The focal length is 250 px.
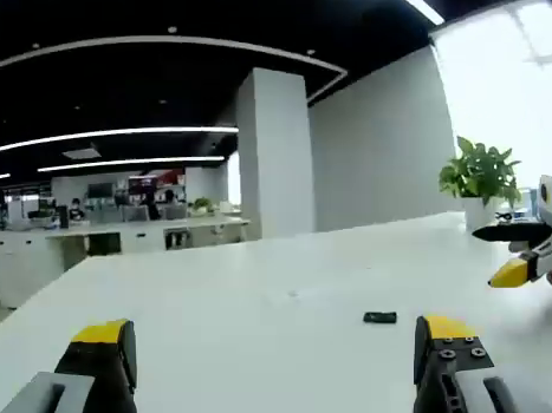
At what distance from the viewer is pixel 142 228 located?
1.889 metres

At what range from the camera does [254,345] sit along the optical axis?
23.7 cm

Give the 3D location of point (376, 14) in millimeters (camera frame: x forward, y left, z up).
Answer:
(1794, -1008, 1901)

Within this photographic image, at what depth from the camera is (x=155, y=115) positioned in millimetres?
3677

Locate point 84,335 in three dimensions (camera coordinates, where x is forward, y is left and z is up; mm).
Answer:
(73, 82, -56)

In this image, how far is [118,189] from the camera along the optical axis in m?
3.955

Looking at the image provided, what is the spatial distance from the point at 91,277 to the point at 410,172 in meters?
2.750

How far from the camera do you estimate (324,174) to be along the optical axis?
3678 mm

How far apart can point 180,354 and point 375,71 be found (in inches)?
130.49

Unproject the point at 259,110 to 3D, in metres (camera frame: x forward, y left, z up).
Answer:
(2.586, 0.176, 1.047)

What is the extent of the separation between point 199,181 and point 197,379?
4.886m

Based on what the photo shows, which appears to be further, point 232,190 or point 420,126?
point 232,190

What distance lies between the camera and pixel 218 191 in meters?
4.904

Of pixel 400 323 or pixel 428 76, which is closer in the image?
pixel 400 323

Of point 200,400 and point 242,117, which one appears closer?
point 200,400

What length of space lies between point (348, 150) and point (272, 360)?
3279 mm

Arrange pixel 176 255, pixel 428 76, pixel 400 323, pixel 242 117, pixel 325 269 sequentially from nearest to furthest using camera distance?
pixel 400 323 < pixel 325 269 < pixel 176 255 < pixel 428 76 < pixel 242 117

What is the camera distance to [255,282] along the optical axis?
1.499ft

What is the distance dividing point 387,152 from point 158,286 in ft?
9.160

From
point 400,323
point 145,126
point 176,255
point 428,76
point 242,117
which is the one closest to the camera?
point 400,323

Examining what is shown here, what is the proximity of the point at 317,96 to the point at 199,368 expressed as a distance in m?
3.913

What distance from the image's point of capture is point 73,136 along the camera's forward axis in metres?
3.204

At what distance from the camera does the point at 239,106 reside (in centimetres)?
298.5
